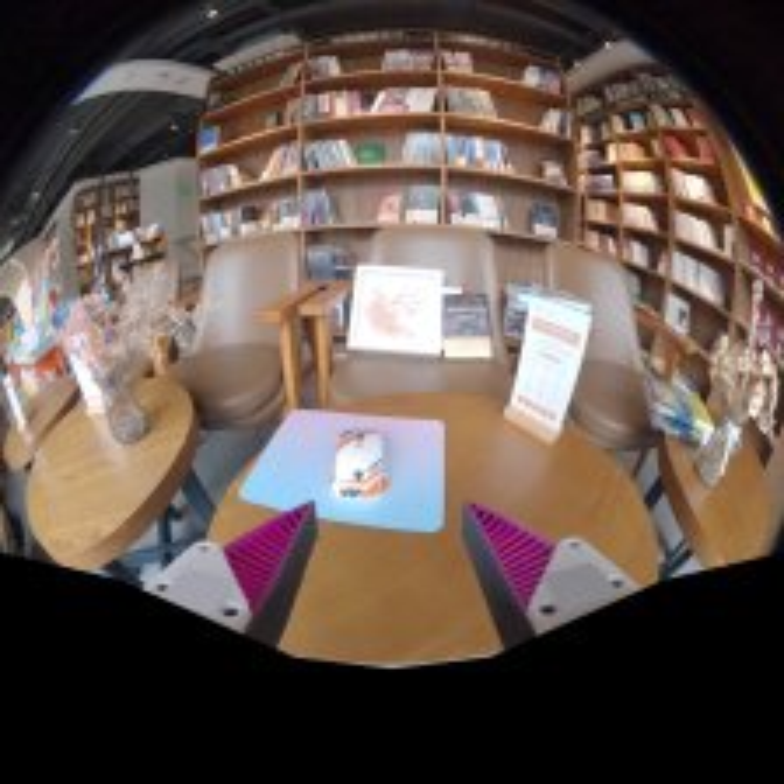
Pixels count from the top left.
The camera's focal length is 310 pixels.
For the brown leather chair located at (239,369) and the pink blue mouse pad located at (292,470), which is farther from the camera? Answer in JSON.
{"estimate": "brown leather chair"}

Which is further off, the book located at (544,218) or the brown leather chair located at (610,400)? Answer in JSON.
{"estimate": "book"}

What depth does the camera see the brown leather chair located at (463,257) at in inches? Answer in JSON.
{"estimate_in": 37.9}

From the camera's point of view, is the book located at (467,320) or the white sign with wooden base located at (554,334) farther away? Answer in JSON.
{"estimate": "book"}

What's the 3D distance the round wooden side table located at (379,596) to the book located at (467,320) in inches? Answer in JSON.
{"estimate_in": 32.8}

